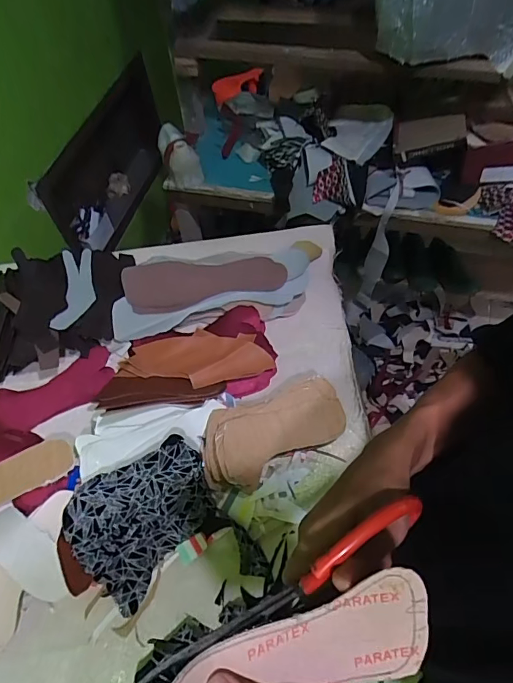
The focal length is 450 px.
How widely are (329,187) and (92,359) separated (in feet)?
1.999

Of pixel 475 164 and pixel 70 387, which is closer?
pixel 70 387

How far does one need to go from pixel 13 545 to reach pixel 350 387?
46.9 centimetres

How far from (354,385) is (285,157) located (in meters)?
0.601

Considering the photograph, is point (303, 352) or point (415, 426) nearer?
point (415, 426)

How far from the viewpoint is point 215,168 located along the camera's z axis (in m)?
1.035

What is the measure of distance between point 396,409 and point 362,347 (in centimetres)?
22.4

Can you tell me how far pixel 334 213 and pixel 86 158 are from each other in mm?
928

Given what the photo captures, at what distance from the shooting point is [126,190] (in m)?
1.516

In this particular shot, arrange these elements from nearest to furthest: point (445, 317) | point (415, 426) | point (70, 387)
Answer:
point (415, 426), point (70, 387), point (445, 317)

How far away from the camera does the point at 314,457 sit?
0.595 metres

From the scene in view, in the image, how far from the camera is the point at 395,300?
1522 millimetres

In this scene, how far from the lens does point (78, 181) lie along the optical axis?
4.523 ft

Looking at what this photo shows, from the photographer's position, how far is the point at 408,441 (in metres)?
0.343

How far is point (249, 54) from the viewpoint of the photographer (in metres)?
0.869

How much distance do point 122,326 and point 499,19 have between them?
2.707ft

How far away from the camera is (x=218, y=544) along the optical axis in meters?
0.545

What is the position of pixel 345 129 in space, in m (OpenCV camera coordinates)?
(0.203, -0.483, 1.015)

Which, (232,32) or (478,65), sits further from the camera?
(232,32)

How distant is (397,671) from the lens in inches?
10.21

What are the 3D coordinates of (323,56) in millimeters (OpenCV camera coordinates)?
(123, -529, 827)

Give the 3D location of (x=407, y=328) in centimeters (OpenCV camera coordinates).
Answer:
(48.6, -4.2, 143.5)

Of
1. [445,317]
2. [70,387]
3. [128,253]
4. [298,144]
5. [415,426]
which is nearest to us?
[415,426]
